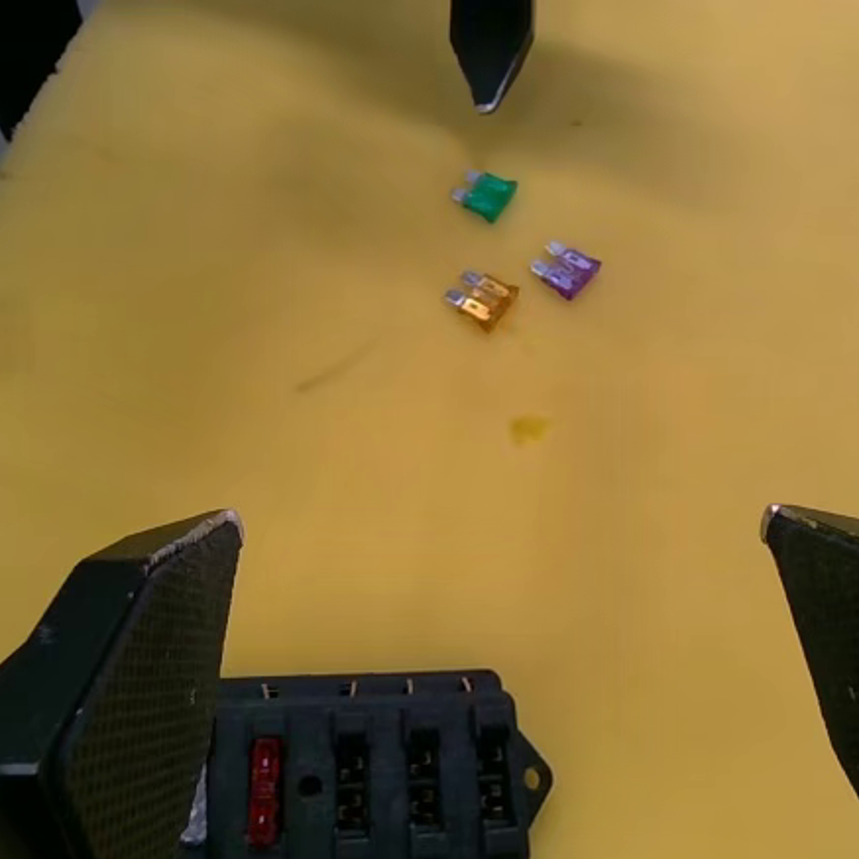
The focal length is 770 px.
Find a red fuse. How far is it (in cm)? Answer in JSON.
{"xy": [264, 793], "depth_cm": 14.6}
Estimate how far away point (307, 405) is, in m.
0.216
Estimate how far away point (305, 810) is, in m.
0.150
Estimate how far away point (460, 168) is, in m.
0.261
